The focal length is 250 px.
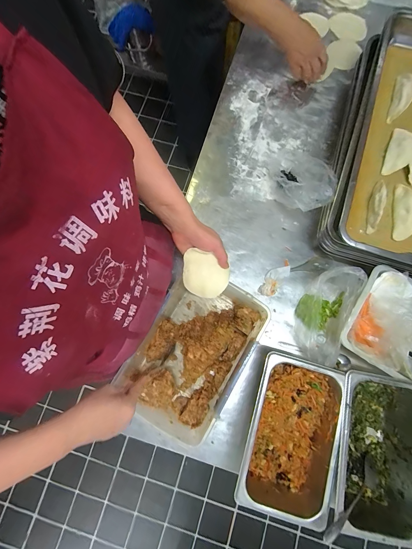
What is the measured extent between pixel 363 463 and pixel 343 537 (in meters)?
0.984

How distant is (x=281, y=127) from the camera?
26.68 inches

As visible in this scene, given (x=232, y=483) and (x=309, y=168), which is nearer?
(x=309, y=168)

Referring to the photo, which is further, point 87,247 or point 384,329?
point 384,329

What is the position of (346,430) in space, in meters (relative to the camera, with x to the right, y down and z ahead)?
(0.250, 0.278, 0.442)

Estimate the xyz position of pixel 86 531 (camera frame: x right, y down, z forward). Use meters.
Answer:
(-0.530, 1.140, 1.101)

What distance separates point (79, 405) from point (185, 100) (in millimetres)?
1313

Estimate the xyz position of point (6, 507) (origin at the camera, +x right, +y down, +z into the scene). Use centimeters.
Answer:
(-90.6, 105.8, 113.0)

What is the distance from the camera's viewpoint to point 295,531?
1.071 metres

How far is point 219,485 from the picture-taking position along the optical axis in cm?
112.3

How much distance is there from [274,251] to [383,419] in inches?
16.53

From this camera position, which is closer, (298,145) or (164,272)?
(164,272)

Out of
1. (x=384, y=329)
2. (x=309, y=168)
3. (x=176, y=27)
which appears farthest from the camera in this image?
(x=176, y=27)

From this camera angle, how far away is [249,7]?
0.576m

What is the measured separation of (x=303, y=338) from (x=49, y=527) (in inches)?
56.99

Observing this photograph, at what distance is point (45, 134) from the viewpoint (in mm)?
176

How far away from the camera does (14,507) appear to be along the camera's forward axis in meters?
1.128

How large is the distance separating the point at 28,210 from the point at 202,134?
1.328 m

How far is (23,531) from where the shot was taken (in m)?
1.095

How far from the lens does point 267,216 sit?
0.624 m

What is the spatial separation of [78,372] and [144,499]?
1.215 metres

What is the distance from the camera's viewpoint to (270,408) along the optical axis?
485 millimetres

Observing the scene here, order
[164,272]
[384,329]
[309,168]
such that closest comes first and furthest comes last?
[164,272] < [384,329] < [309,168]
